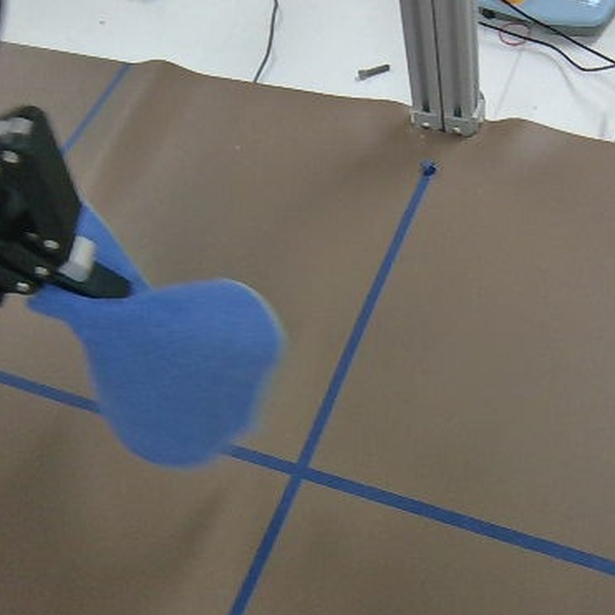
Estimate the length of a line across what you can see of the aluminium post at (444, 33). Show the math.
Physical size ≈ 6.7 cm
Endpoints: (403, 36), (478, 31)
Size in the image = √((478 - 403)² + (36 - 31)²) = 75 px
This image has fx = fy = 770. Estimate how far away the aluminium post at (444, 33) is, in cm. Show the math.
Depth = focal length × physical size / size in the image = 770 × 6.7 / 75 = 68.8 cm
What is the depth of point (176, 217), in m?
0.762
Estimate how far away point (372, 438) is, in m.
0.615
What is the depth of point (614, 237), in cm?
68.7
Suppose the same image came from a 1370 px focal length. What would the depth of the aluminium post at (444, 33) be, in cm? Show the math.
Depth = focal length × physical size / size in the image = 1370 × 6.7 / 75 = 122.4 cm
